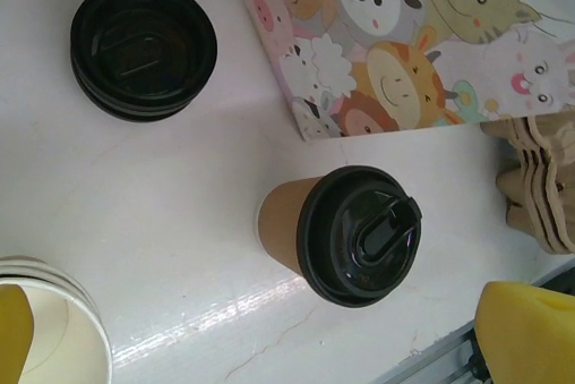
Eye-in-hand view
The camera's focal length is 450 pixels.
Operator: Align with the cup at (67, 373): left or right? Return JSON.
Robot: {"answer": "left"}
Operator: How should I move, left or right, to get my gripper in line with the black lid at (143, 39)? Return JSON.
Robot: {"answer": "left"}
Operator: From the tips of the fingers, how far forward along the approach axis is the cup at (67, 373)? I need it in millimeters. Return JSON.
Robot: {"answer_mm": 85}
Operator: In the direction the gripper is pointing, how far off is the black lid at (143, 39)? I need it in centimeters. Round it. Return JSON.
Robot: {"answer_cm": 21}
